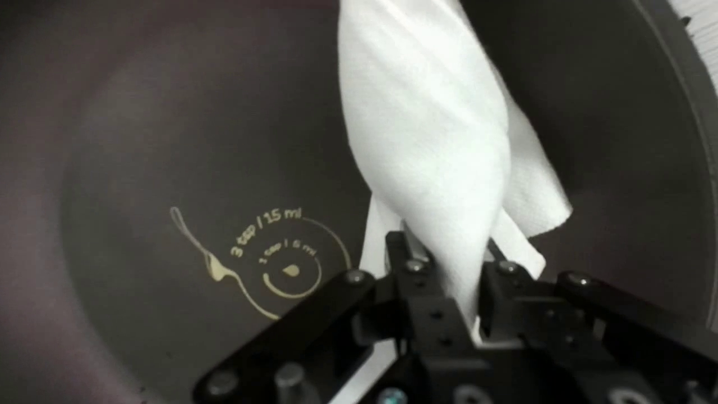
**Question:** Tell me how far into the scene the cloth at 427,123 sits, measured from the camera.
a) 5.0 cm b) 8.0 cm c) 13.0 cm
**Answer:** c

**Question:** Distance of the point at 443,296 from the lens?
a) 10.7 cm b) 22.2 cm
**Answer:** a

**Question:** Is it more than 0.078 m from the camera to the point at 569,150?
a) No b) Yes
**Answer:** b

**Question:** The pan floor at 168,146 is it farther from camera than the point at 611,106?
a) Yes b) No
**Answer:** a

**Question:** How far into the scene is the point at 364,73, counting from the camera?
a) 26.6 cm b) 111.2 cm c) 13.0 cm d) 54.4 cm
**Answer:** c

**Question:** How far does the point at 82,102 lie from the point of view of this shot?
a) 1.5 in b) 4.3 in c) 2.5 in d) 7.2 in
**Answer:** d

